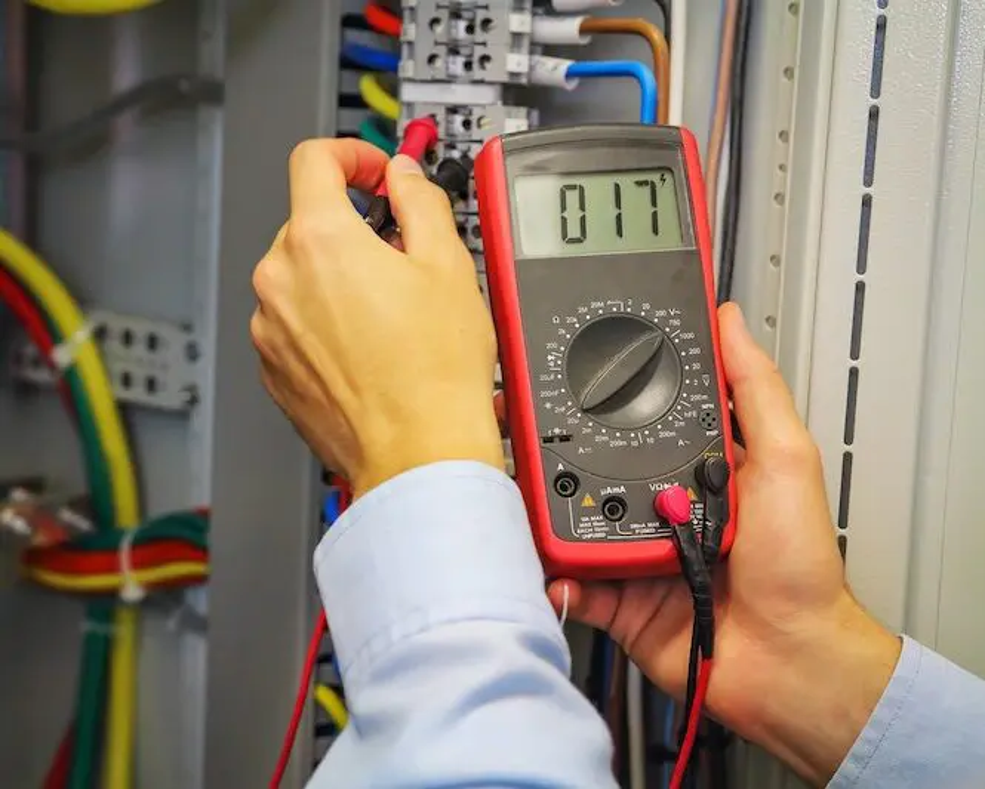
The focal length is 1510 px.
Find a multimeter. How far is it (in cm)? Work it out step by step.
Pixel: (609, 342)
Edges: (582, 129), (636, 573)
Apparent size = √((636 - 582)² + (573 - 129)²) = 447 px
Physical size ≈ 19.4 cm
Depth = focal length × physical size / apparent size = 1510 × 19.4 / 447 = 65.5 cm
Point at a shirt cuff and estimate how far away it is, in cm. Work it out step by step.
Pixel: (427, 561)
Edges: (323, 600), (528, 523)
Apparent size = √((528 - 323)² + (600 - 523)²) = 219 px
Physical size ≈ 8.1 cm
Depth = focal length × physical size / apparent size = 1510 × 8.1 / 219 = 55.8 cm
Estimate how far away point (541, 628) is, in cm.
55.1
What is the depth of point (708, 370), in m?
0.656
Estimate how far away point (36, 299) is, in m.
0.855
